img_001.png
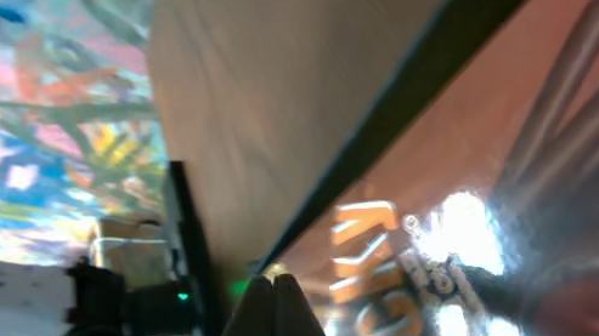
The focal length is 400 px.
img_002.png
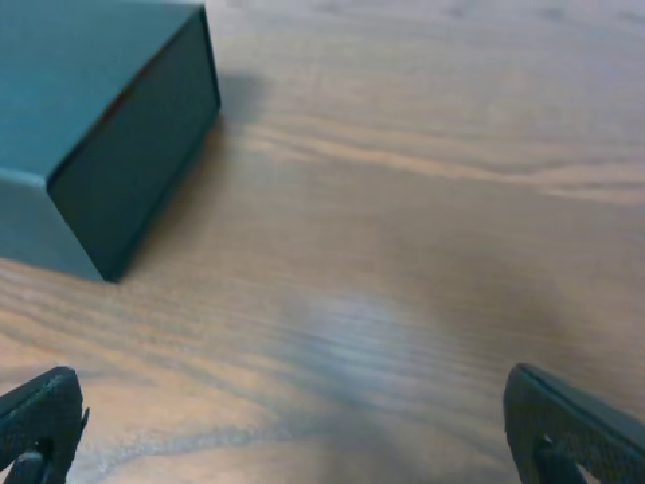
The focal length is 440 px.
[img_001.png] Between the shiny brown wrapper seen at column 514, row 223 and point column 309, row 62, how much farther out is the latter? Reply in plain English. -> Roughly 4.8 inches.
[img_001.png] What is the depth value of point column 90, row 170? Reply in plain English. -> 55.1 inches from the camera.
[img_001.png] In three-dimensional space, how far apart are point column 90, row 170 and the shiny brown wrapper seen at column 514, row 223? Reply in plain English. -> Straight line: 59.4 inches.
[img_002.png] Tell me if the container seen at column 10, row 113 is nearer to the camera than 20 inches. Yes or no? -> yes
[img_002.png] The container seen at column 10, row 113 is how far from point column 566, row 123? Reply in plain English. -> Looks like 14.8 inches.
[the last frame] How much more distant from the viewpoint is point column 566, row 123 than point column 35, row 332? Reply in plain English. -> 4.8 inches.
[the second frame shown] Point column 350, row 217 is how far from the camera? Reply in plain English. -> I'd estimate 11.3 inches.
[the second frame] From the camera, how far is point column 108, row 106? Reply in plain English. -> Approximately 8.4 inches.
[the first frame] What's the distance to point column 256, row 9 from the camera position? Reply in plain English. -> Close to 13.9 inches.
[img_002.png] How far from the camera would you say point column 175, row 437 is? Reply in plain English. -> Looks like 7.9 inches.
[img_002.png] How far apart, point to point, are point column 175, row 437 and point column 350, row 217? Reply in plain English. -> Around 6.4 inches, point to point.
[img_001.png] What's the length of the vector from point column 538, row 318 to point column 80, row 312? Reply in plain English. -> About 14.4 inches apart.
